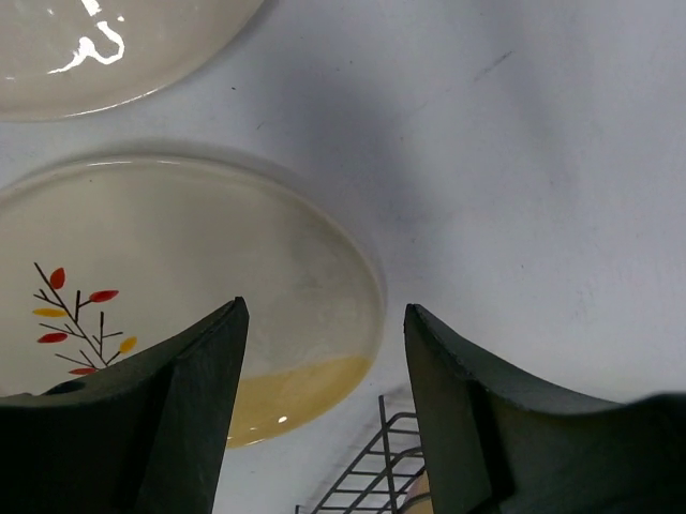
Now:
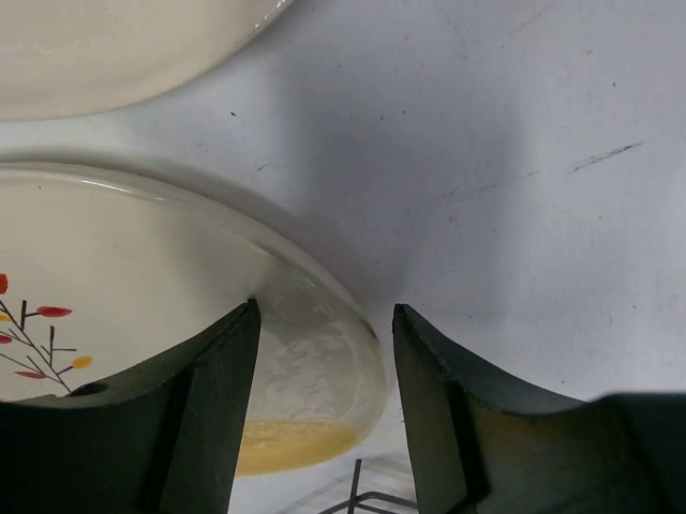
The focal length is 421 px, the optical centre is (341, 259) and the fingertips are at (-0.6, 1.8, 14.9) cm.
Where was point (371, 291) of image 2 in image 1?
[355, 215]
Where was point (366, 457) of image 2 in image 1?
[386, 392]
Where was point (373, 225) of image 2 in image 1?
[347, 155]
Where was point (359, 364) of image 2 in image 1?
[358, 291]
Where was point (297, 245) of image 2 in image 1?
[294, 188]
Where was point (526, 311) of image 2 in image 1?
[475, 204]
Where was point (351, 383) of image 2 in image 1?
[354, 312]
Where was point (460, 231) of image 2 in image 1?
[410, 146]
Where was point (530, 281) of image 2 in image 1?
[469, 177]
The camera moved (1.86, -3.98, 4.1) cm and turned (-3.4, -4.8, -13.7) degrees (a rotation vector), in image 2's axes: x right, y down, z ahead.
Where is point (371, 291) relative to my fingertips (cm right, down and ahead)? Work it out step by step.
Same point in image 1: (355, 215)
Lens distortion: small
Without the rotation = (355, 215) rotated by (3.4, 4.8, 13.7) degrees = (404, 198)
Shift in y = 198 − 291 = -93 px
Pixels from centre = 198 − 259 = -61 px
Depth = (focal length × move down − pixels from centre × move ahead) / shift = (421 × (-3.98) − (-61) × 4.1) / (-93) = (-1675.58 − (-250.1)) / (-93) = -1425.48 / (-93) = 15.3 cm
Right of the camera = (x − centre x) × depth / focal length = (371 − 341) × 15.3 / 421 = 1.1 cm
Down from the camera = (y − centre y) × depth / focal length = (291 − 259) × 15.3 / 421 = 1.2 cm
From the fingertips = (right, down, depth) − fingertips = (1.1, 1.2, 15.3) − (-0.6, 1.8, 14.9) = (1.7, -0.6, 0.4) cm
Between the fingers? maybe
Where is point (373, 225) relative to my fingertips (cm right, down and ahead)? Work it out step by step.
Same point in image 1: (347, 155)
Lens distortion: small
Without the rotation = (347, 155) rotated by (3.4, 4.8, 13.7) degrees = (411, 136)
Shift in y = 136 − 225 = -89 px
Pixels from centre = 136 − 259 = -123 px
Depth = (focal length × move down − pixels from centre × move ahead) / shift = (421 × (-3.98) − (-123) × 4.1) / (-89) = (-1675.58 − (-504.3)) / (-89) = -1171.28 / (-89) = 13.2 cm
Right of the camera = (x − centre x) × depth / focal length = (373 − 341) × 13.2 / 421 = 1.0 cm
Down from the camera = (y − centre y) × depth / focal length = (225 − 259) × 13.2 / 421 = -1.1 cm
From the fingertips = (right, down, depth) − fingertips = (1.0, -1.1, 13.2) − (-0.6, 1.8, 14.9) = (1.6, -2.9, -1.7) cm
Between the fingers? no
